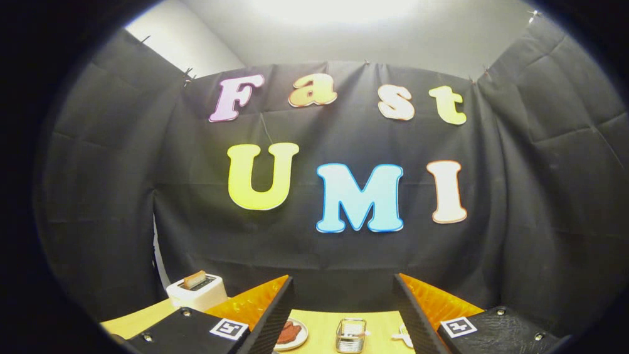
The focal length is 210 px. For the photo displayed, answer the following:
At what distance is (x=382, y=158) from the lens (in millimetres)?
781

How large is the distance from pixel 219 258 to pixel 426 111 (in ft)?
3.92

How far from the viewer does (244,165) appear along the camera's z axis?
2.716 feet

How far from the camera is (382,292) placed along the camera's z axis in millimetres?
655

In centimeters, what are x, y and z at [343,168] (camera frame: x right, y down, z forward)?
(11.0, -3.8, 78.5)

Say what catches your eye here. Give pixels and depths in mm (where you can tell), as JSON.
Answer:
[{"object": "white toaster", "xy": [197, 290], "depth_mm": 439}, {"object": "small clear cup", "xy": [350, 336]}, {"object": "small plate", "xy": [295, 334], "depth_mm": 408}]

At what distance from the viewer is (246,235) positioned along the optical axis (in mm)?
764

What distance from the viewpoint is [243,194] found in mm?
800

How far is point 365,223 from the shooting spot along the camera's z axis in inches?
28.72

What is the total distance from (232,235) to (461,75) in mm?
1772

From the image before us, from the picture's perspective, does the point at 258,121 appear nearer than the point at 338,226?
No

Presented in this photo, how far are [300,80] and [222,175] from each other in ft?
2.04

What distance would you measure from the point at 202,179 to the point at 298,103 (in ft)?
1.90

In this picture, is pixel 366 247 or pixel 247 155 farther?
pixel 247 155

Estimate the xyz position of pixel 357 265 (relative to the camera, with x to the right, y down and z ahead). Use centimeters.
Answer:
(15.4, 37.9, 69.5)

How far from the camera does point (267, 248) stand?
74.4 cm

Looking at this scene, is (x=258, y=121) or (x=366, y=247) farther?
(x=258, y=121)

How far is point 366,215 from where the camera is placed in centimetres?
73.6
